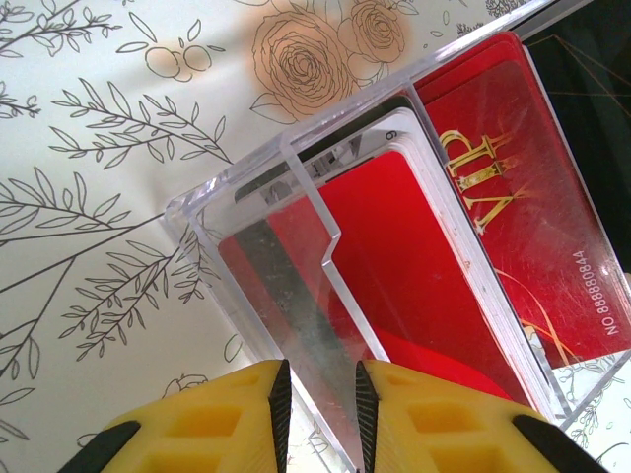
What's the depth of the point at x=374, y=247 in this frame?
=> 87 millimetres
If I drew a straight line from the point at x=601, y=265 to the point at x=210, y=405, how long would it be?
=> 100 millimetres
Nearer to camera: the point at x=206, y=109, or the point at x=17, y=230?
=> the point at x=17, y=230
how far the point at x=206, y=109 from the point at x=17, y=230
=> 58 millimetres
How far are the point at x=374, y=247 and the point at x=244, y=379 from each other?
=> 40 millimetres
